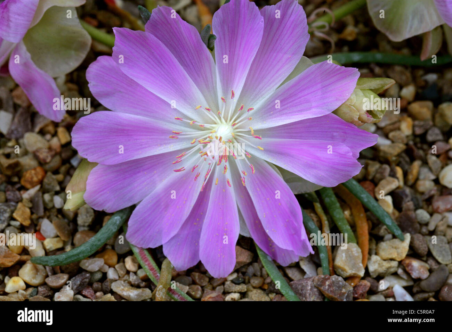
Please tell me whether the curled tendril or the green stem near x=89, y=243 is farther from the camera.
curled tendril
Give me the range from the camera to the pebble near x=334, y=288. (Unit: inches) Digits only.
4.6
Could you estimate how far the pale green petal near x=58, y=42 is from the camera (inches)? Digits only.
4.8
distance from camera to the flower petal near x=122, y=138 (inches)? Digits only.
4.4
